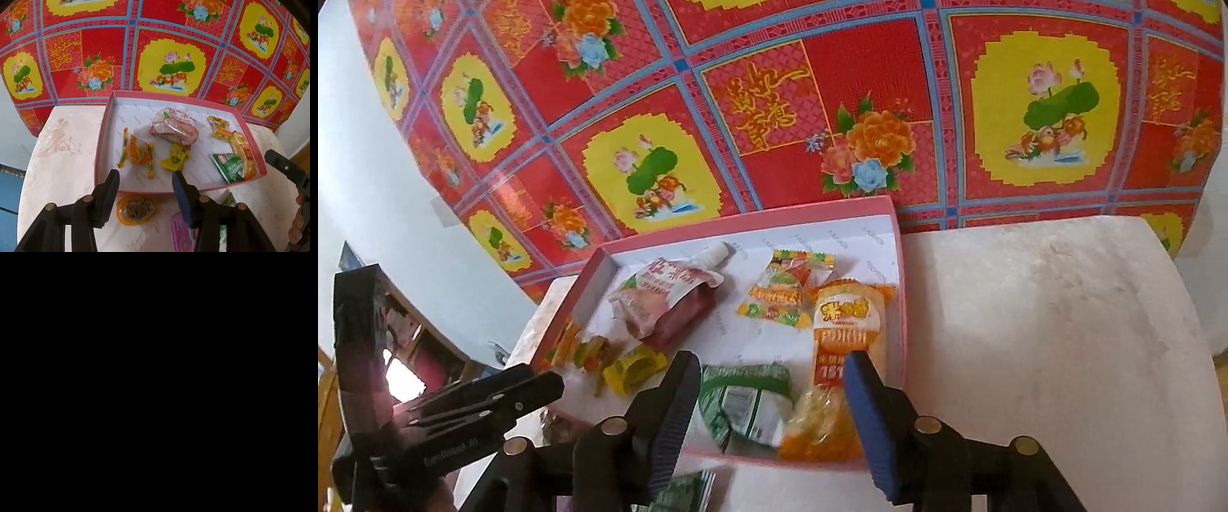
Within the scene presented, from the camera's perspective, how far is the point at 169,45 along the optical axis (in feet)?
0.587

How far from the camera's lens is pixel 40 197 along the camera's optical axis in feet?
0.340

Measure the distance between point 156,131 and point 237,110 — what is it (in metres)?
0.217

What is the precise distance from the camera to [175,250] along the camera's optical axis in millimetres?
104

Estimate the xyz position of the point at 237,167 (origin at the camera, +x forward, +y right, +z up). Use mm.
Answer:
(164, 125, -58)

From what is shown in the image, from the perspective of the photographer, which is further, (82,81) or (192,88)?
(192,88)

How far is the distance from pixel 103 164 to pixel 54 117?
14.5 cm

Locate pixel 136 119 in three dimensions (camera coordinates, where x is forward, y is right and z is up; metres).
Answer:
(0.228, -0.031, 0.012)

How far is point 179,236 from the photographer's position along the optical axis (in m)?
0.107

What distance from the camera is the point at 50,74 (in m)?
0.169

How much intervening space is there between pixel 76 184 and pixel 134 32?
0.728 ft

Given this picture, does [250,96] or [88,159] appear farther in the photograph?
[250,96]

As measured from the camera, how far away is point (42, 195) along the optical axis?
108 mm

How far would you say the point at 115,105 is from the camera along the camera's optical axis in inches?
9.47

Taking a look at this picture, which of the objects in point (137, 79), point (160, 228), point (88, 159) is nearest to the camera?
point (160, 228)

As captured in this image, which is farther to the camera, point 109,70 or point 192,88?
point 192,88

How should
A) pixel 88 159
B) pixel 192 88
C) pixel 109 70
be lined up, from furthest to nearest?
pixel 192 88 > pixel 109 70 > pixel 88 159

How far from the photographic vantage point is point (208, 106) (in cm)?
27.4

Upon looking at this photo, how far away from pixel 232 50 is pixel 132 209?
11.19 inches

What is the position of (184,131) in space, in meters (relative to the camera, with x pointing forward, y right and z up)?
(0.186, 0.043, -0.007)

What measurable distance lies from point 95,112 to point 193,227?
23.1 centimetres

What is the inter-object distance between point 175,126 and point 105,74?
0.143 metres

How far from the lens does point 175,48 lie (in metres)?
0.183
